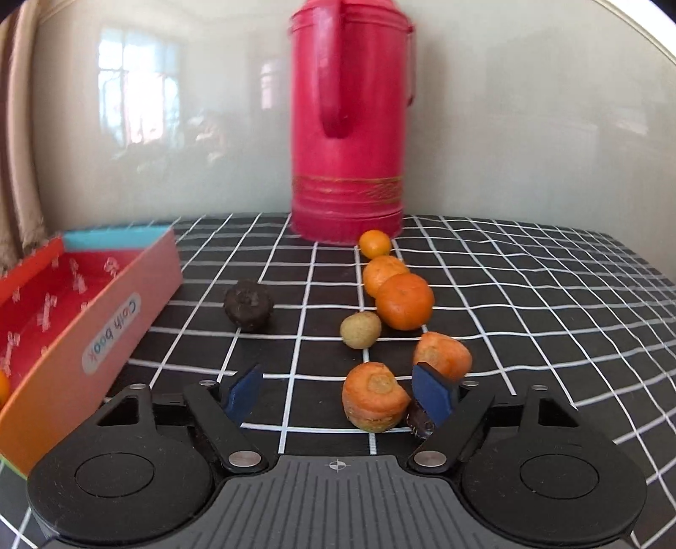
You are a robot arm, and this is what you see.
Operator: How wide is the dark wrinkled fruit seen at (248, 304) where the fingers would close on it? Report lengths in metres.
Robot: 0.036 m.
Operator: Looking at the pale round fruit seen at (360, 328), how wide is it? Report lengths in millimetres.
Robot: 28 mm.
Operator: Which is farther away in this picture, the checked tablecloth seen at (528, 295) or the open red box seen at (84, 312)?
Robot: The checked tablecloth.
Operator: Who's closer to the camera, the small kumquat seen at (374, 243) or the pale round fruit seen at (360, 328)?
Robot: The pale round fruit.
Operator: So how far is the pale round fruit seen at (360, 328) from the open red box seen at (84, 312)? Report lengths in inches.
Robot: 6.7 in.
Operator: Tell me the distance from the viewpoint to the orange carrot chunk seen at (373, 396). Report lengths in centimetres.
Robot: 14.7 cm.
